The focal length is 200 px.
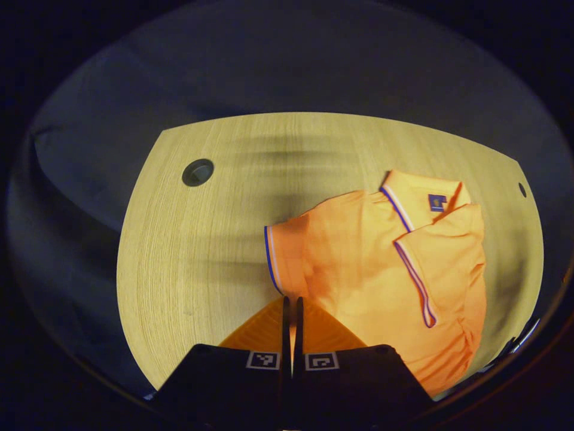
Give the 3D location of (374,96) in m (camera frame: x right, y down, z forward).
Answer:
(0.153, -0.243, 0.253)

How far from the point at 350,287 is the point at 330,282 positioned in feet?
0.08

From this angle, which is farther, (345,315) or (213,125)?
(213,125)

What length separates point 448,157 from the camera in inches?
10.73

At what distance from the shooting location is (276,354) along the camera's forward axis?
6.5 cm

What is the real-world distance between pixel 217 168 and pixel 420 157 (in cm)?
35.7

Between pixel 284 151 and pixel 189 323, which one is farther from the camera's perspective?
pixel 284 151

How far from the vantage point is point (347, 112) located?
12.29 inches

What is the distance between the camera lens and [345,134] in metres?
0.30

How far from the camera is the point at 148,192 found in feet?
0.93

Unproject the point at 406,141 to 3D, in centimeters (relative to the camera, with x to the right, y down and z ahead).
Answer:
(22.8, -16.4, 29.0)

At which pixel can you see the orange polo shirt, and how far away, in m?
(387, 269), 0.204 m

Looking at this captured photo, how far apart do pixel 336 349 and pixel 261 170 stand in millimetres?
267

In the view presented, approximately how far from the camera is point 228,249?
0.24m

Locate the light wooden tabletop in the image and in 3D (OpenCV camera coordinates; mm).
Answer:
(190, 239), at (-138, 38, 246)

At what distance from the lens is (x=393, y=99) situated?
24.8cm

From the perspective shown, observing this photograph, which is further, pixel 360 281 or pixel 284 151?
pixel 284 151

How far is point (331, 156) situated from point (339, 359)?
28.8cm

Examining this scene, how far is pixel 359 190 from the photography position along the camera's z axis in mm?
251
